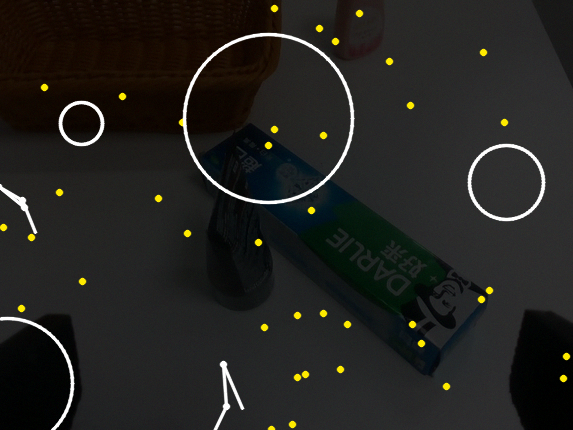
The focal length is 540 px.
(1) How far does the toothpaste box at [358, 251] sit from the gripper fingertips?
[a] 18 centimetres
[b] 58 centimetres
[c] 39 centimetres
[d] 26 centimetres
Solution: [d]
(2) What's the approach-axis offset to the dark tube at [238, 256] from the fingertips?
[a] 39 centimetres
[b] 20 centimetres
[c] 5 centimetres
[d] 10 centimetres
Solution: [b]
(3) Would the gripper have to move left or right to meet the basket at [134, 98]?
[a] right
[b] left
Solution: [b]
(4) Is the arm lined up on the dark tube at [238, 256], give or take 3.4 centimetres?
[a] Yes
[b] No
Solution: [b]
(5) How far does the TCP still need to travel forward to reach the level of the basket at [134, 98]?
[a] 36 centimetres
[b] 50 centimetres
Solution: [a]
